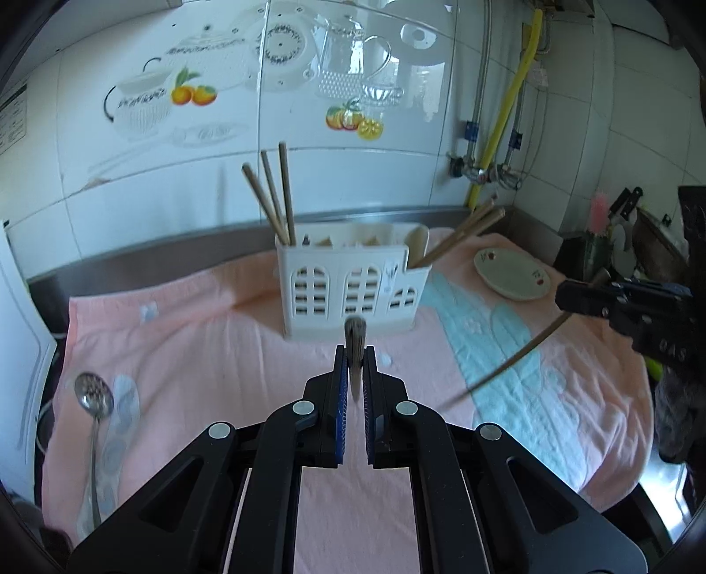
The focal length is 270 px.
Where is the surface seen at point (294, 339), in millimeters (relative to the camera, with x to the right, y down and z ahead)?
(-84, 73, 357)

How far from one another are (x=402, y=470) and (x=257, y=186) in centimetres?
30.3

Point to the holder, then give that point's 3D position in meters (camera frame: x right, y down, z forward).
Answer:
[349,283], at (-0.008, -0.003, 0.317)

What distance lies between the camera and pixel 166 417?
0.226 meters

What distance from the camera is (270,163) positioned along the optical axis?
1.158ft

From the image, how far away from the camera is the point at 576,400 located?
0.282 meters

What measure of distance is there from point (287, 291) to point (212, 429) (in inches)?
9.97

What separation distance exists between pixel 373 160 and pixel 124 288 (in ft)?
1.515

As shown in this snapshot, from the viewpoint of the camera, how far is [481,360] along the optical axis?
1.162 feet

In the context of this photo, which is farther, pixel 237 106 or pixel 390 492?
pixel 237 106

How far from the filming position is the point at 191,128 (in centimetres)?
26.9

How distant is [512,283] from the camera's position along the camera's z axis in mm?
516

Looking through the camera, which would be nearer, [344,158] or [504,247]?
[344,158]

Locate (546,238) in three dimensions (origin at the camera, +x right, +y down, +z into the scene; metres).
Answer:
(0.483, -0.120, 0.561)

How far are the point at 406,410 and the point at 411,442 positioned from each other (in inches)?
0.43

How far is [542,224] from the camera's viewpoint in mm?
571

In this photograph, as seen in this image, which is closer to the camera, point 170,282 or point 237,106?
point 237,106

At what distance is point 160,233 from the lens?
328 millimetres
